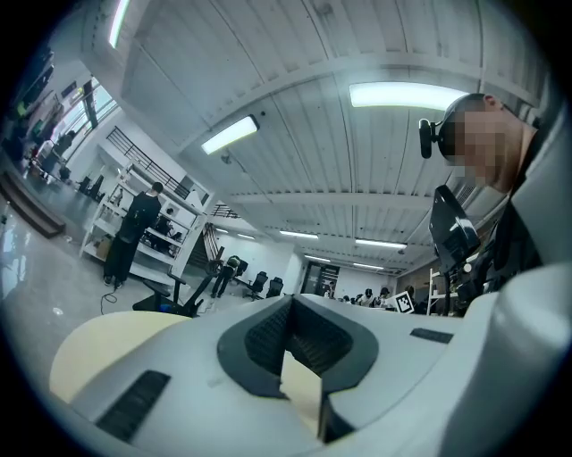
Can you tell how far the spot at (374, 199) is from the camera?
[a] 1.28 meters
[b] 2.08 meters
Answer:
[b] 2.08 meters
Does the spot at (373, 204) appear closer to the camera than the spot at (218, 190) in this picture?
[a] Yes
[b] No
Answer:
[a] Yes
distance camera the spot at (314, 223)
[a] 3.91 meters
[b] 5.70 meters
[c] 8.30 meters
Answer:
[a] 3.91 meters
